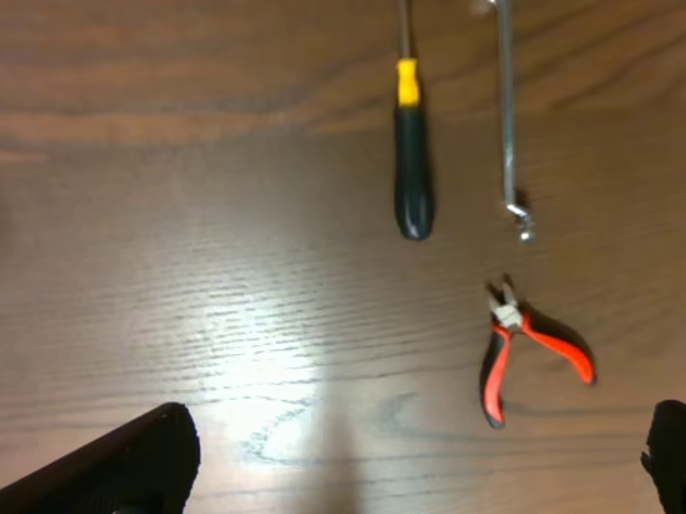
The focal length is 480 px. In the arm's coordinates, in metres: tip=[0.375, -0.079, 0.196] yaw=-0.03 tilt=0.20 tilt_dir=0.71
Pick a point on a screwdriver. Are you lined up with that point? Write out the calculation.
Screwdriver: pixel (412, 157)
Where the gripper would land: (364, 224)
Offset right in the image ≈ 0.027 m
Offset up in the image ≈ 0.041 m
Image right, in the arm's axes = (cos(yaw), sin(yaw)) = (cos(-0.03), sin(-0.03)) = (1.000, -0.030)
Image up, in the arm's axes = (-sin(yaw), cos(yaw)) = (0.030, 1.000)
Move = offset right × image right + offset up × image up = 0.027 × (1.000, -0.030) + 0.041 × (0.030, 1.000) = (0.028, 0.040) m
Goal = tip + move = (0.375, -0.079) + (0.028, 0.040) = (0.403, -0.039) m
Length of the move = √(0.028² + 0.040²) = 0.049 m
Lined up (within 0.02 m)? 0.049 ≥ 0.02, so no
